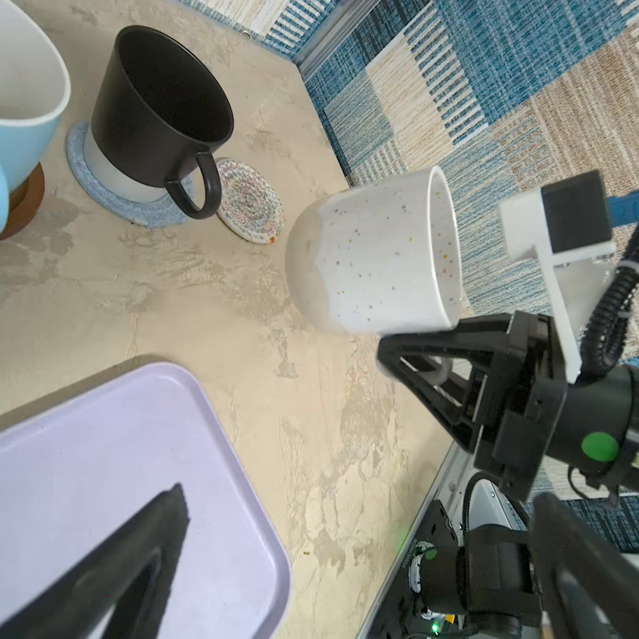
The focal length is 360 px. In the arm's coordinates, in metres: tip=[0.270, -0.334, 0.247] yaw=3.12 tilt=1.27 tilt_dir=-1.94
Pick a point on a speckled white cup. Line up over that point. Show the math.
Speckled white cup: pixel (372, 249)
Spot straight below the gripper: (73, 563)
Error right in the picture: about 0.024 m
Error up in the picture: about 0.119 m
Picture right, in the arm's axes = (cos(yaw), sin(yaw)) = (cos(3.12), sin(3.12)) = (-1.000, 0.022)
Picture up, in the arm's axes = (-sin(yaw), cos(yaw)) = (-0.022, -1.000)
Move = error right * picture right + error up * picture up = 0.024 * (-1.000, 0.022) + 0.119 * (-0.022, -1.000) = (-0.027, -0.118) m
Goal = tip + move = (0.270, -0.334) + (-0.027, -0.118) = (0.243, -0.452) m
Length of the move = sqrt((-0.027)^2 + (-0.118)^2) = 0.121 m
Already lined up (within 0.02 m)? 0.121 >= 0.02, so no
